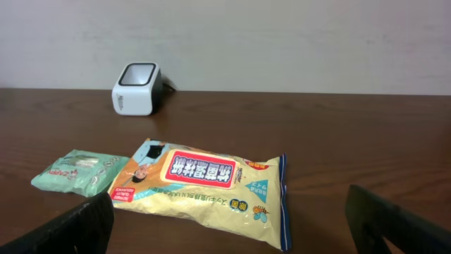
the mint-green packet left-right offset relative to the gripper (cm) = 19 left
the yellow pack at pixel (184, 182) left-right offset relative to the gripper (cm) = 5 left
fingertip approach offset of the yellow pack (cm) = 15
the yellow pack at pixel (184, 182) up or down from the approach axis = down
